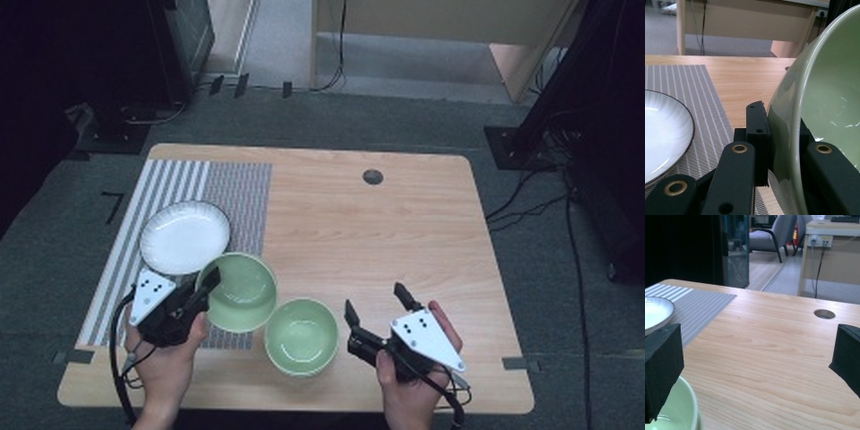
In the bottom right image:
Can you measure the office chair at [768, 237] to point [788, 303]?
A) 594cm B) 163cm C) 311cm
C
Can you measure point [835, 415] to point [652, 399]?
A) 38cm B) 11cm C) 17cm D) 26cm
D
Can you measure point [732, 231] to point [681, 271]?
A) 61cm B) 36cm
A
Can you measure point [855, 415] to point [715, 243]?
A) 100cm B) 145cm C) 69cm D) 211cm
B
